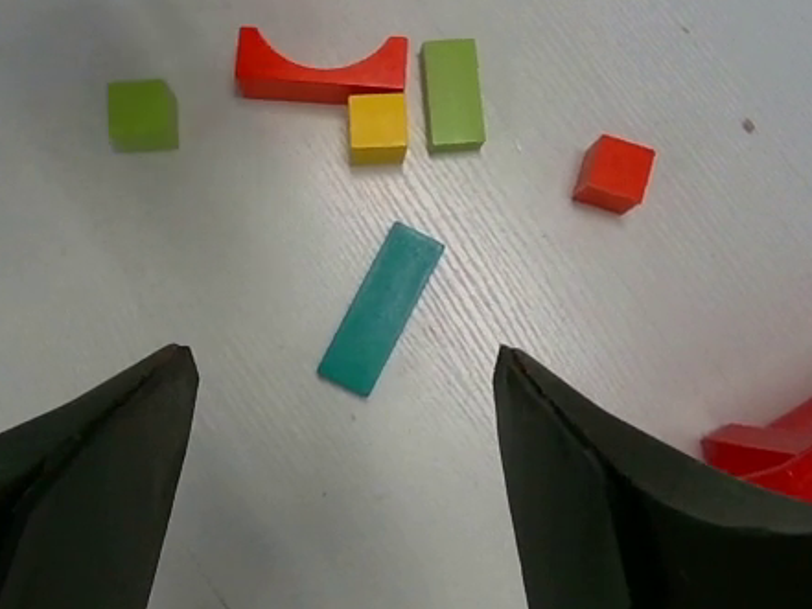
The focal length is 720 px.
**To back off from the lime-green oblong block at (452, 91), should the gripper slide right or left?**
Left

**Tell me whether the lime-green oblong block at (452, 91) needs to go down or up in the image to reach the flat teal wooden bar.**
Down

